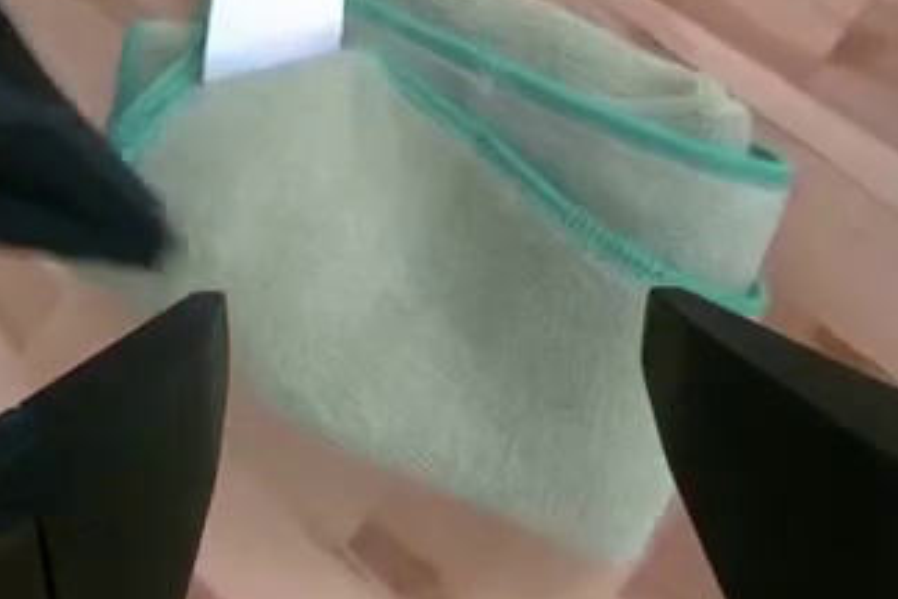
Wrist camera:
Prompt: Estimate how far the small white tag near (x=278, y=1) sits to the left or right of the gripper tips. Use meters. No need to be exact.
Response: Left: 0.03 meters.

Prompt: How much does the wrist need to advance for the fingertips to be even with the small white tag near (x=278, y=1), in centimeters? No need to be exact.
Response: 15 centimeters.

